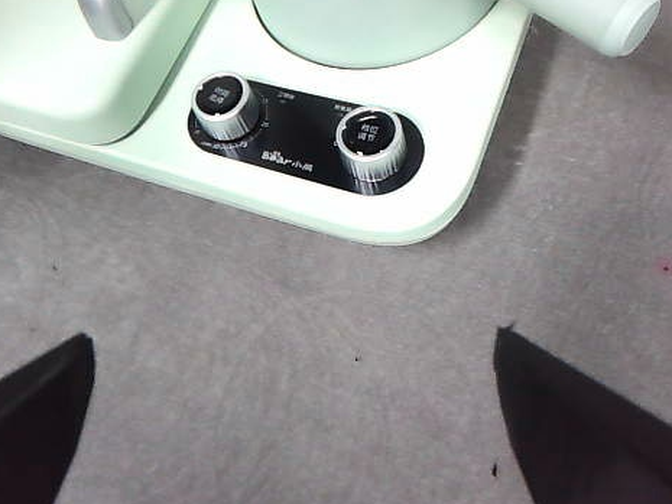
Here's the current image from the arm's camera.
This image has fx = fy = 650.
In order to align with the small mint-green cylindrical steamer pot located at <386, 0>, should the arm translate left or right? Right.
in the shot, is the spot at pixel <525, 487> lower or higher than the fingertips Lower.
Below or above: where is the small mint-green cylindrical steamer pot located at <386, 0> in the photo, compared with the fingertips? Above.
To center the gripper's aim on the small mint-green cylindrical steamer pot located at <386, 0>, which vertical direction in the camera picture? Up.
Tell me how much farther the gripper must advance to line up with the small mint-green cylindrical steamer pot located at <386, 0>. 22.2 centimetres.
